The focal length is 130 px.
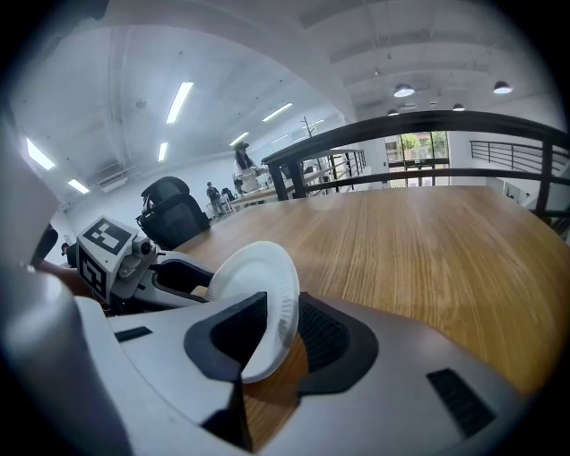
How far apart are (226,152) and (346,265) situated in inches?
286.01

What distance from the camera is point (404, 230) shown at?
206mm

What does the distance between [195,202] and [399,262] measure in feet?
2.580

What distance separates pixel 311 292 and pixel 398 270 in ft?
0.397

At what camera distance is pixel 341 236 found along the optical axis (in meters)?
0.259

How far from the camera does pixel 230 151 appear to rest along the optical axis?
19.292 ft

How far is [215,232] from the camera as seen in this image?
1.925 feet

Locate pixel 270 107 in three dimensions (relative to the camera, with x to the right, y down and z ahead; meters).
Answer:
(-0.564, -4.816, 4.304)

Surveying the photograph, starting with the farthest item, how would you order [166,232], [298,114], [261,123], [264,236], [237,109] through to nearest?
[261,123] → [298,114] → [237,109] → [166,232] → [264,236]

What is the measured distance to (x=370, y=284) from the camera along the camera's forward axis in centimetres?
14.6

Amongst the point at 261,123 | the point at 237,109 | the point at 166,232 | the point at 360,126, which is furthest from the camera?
the point at 261,123

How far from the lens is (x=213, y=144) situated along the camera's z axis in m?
5.076

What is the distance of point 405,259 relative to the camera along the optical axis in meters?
0.154

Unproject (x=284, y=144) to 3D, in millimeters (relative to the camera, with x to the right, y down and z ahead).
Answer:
(-8, -3707, 5458)

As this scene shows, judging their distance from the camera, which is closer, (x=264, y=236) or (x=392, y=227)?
(x=392, y=227)

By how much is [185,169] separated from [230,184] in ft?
7.506

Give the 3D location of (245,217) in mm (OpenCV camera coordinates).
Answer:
(-201, -54, 663)

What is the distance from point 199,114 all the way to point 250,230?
208.17 inches

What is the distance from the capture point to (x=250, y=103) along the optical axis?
3.839m

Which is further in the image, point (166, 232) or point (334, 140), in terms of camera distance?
point (166, 232)

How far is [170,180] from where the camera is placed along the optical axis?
22.83 inches

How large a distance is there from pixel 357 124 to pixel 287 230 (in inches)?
21.09

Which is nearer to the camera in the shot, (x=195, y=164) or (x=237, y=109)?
(x=237, y=109)
